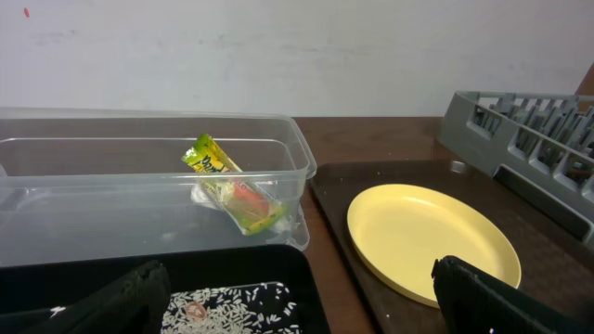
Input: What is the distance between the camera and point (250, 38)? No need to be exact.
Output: 0.53 m or so.
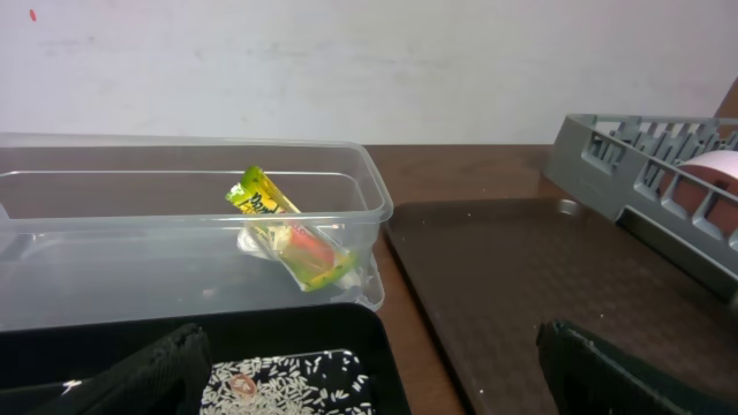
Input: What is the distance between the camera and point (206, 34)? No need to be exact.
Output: 0.49 m or so.
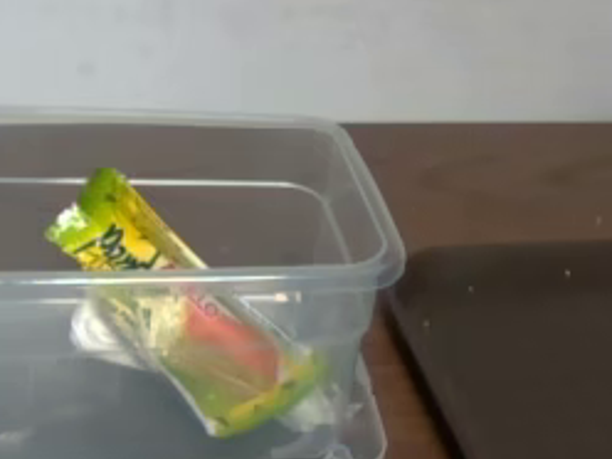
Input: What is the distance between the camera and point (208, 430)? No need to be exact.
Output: 0.30 m or so.
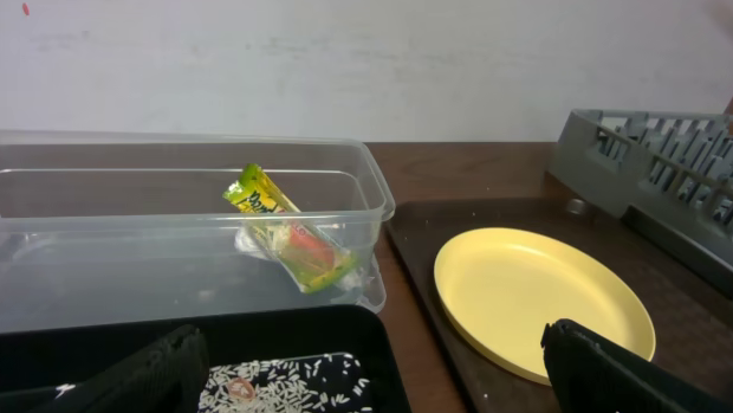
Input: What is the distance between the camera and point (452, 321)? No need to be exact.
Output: 0.31 m or so.
